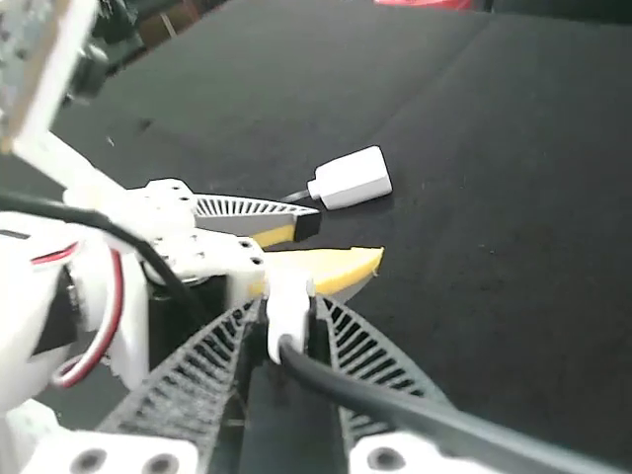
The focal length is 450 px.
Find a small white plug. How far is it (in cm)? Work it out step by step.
Position in the image: (287, 307)
Endpoints: (266, 315), (308, 317)
Apparent size = √((308 − 266)² + (317 − 315)²) = 42 px
Actual size ≈ 1.1 cm
Distance = focal length × actual size ÷ apparent size = 450 × 1.1 ÷ 42 = 11.8 cm
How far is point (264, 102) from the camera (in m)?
0.403
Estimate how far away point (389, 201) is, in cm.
29.0
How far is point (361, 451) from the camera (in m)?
0.074
